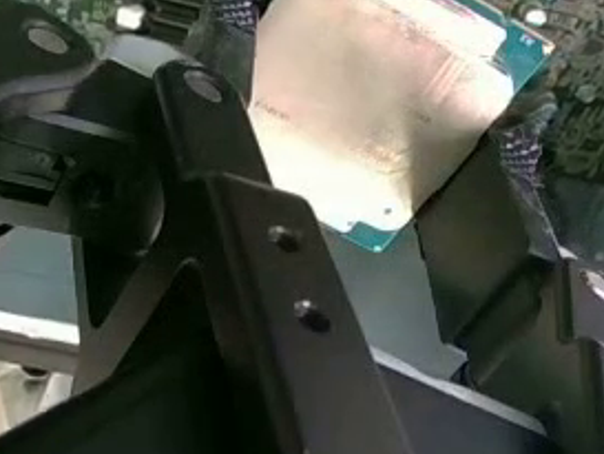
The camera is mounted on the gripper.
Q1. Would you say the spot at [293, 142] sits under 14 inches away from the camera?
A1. Yes

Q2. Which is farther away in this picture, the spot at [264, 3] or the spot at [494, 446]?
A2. The spot at [264, 3]

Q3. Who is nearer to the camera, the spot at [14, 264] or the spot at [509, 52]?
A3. The spot at [509, 52]

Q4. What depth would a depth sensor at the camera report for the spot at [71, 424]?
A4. Around 2.7 inches

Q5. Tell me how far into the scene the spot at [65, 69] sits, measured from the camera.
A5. Around 3.9 inches

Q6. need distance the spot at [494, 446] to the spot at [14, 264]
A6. Around 7.7 inches

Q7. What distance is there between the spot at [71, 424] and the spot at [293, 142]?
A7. Around 3.3 inches

